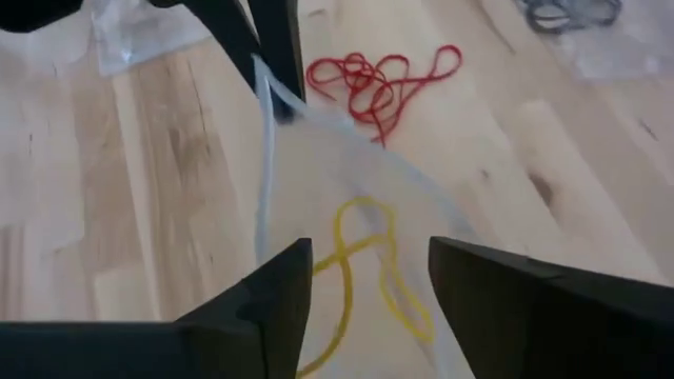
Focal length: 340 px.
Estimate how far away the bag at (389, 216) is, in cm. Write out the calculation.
Physical span: about 16.1 cm
Edge pixels: (256, 217), (462, 216)
Span in pixels = sqrt((462 - 256)^2 + (217 - 216)^2) = 206 px
Distance = focal length * physical span / span in pixels = 340 * 16.1 / 206 = 26.6 cm
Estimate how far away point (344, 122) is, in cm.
29.3
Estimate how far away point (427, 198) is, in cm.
26.6
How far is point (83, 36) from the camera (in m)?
0.36
